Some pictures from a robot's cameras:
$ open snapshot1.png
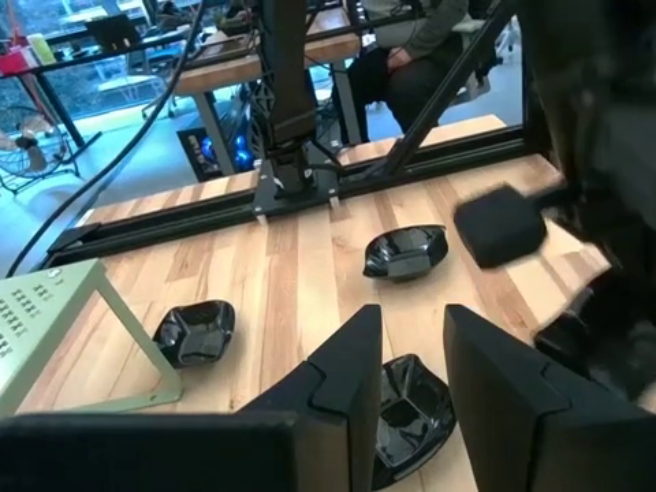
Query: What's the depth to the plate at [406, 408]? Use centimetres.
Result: 32.0
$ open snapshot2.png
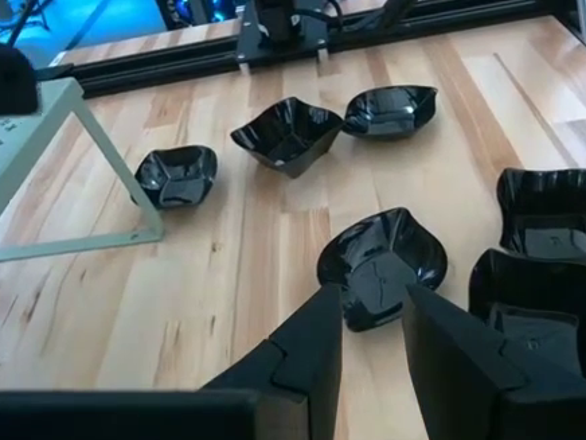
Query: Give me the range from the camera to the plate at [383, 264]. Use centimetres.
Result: 30.8
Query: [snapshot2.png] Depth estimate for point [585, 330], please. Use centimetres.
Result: 25.2
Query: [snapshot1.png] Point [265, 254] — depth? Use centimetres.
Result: 58.6
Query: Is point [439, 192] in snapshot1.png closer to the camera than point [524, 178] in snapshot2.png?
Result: no
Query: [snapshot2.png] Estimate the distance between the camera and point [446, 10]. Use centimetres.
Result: 59.2
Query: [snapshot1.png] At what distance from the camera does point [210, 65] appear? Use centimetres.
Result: 188.9
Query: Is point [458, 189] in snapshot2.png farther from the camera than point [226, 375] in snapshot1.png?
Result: no
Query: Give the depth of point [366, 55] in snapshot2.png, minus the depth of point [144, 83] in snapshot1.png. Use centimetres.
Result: -414.5
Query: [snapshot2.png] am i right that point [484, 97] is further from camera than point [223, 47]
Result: no
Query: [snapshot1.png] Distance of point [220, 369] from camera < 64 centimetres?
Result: yes
